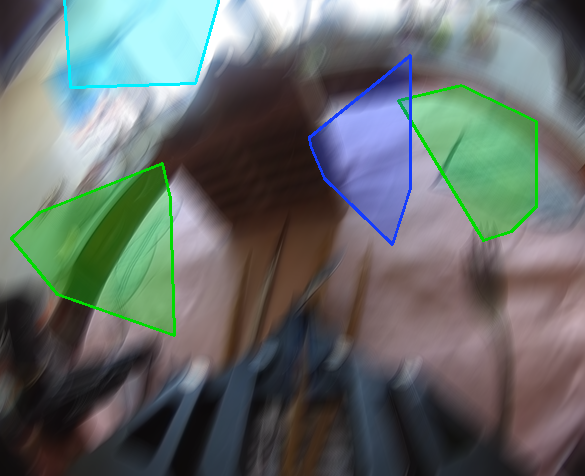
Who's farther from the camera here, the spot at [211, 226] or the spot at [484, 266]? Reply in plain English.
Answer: The spot at [211, 226] is farther.
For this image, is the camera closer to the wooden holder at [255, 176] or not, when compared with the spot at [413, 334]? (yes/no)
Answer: No
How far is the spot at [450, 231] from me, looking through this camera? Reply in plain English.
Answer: About 14.9 cm from the camera.
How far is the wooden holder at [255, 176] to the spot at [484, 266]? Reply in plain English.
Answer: They're about 19.9 cm apart.
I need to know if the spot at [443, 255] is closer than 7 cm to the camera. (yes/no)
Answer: No
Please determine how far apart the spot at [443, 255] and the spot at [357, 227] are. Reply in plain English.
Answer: The distance is about 7.8 cm.
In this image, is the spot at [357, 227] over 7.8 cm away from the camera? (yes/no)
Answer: Yes
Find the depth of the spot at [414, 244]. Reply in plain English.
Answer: It's roughly 15.7 cm from the lens.
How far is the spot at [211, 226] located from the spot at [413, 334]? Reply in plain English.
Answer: Roughly 25.7 cm.
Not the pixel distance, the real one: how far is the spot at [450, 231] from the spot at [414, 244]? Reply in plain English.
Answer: About 3.5 cm.
